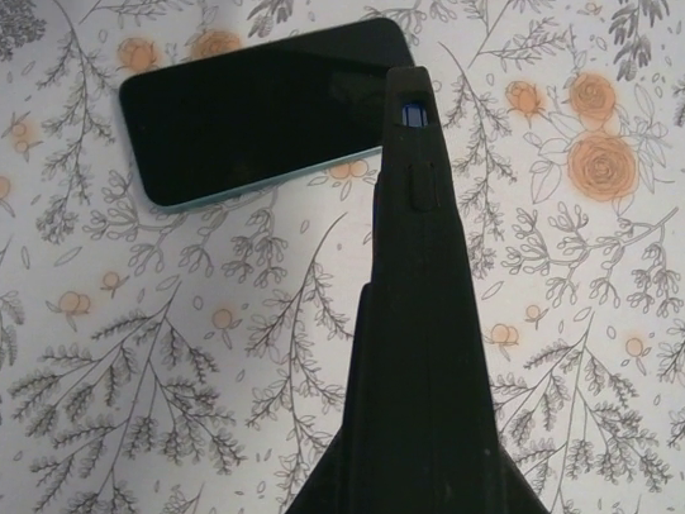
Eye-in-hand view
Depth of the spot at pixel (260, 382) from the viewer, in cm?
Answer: 26.1 centimetres
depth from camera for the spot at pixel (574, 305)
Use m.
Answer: 0.267 metres
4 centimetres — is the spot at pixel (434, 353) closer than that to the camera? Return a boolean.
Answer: False
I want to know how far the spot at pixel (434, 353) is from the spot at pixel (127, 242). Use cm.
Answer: 23.6 centimetres
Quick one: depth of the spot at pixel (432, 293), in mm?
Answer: 73 millimetres
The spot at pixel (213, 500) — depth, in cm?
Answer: 25.2 centimetres
